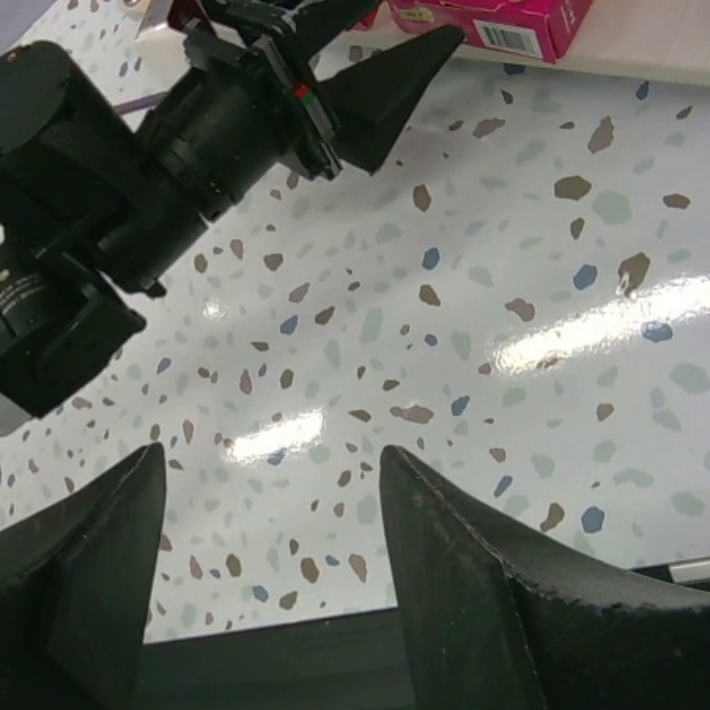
Query: How should I move, left or right, to get my gripper in line with the magenta pack at pixel (539, 30)?
A. left B. right
Result: B. right
Query: Along the approach vector, what's the offset from the TCP to the magenta pack at pixel (539, 30)?
A. 25 centimetres B. 6 centimetres C. 15 centimetres D. 9 centimetres
Result: A. 25 centimetres
